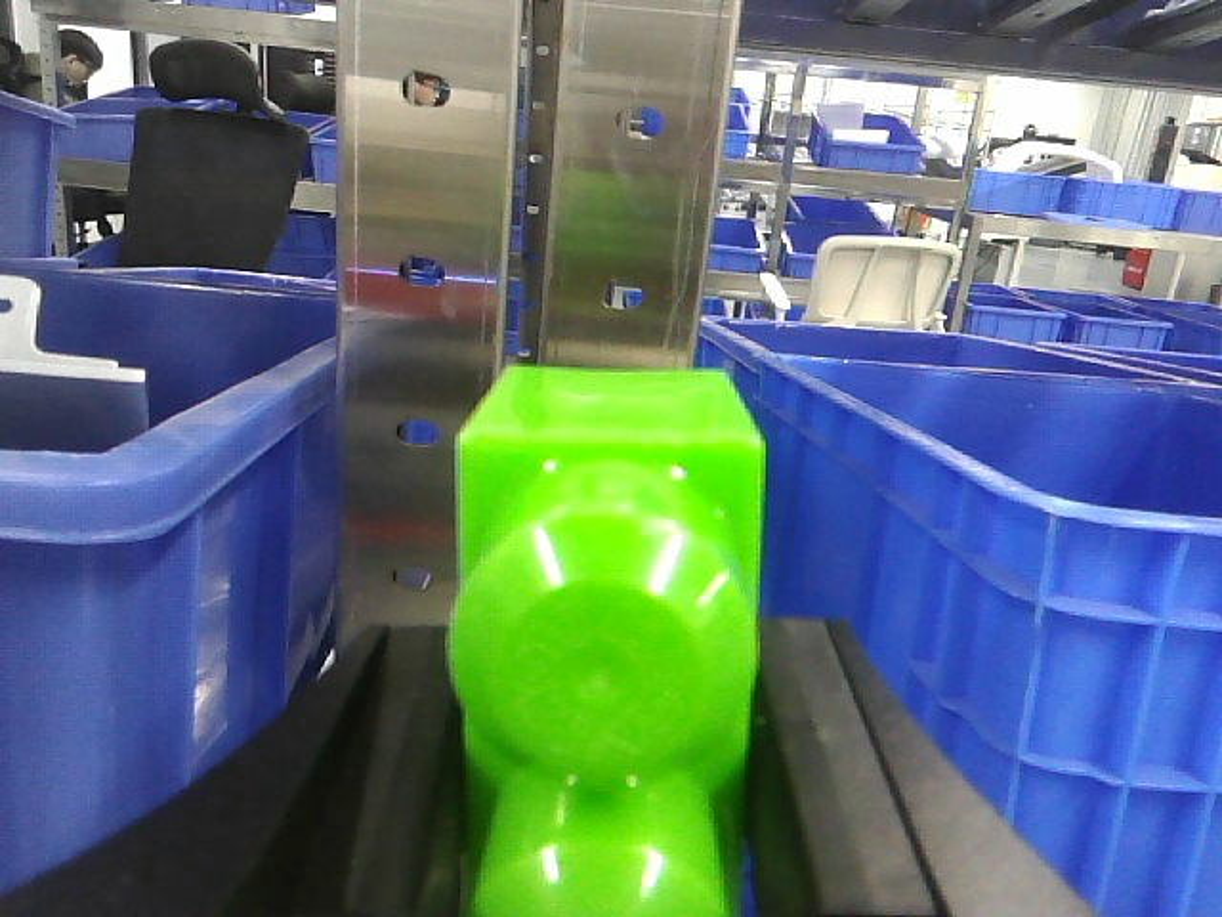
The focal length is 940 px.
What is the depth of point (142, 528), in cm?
19.6
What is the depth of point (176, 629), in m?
0.233
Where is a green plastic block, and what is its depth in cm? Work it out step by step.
Position in the image: (613, 486)
Edge pixels: (451, 639), (756, 649)
Apparent span = √((756 - 451)² + (649 - 639)²) = 305 px
True span ≈ 2.9 cm
Distance = focal length × true span / apparent span = 940 × 2.9 / 305 = 8.9 cm
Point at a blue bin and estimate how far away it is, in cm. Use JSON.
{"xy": [167, 558], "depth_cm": 22.0}
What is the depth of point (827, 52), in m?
0.951
